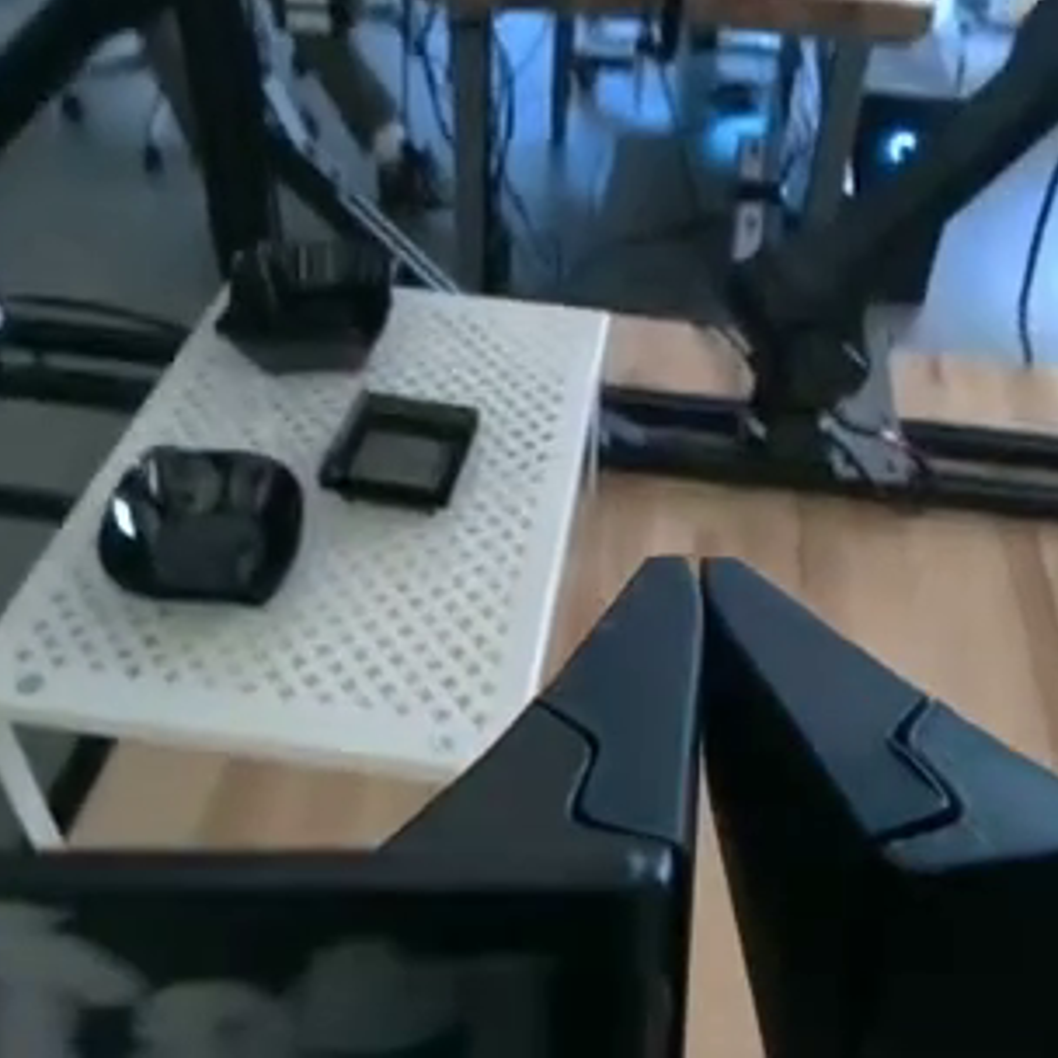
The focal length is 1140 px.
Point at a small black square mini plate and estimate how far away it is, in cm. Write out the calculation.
Pixel: (398, 450)
Edge pixels: (336, 441), (463, 461)
Span in pixels = √((463 − 336)² + (461 − 441)²) = 129 px
Real span ≈ 6.2 cm
Depth = focal length × real span ÷ span in pixels = 1140 × 6.2 ÷ 129 = 54.8 cm
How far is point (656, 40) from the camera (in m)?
1.63
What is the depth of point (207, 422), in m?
0.58
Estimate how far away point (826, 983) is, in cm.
7.0
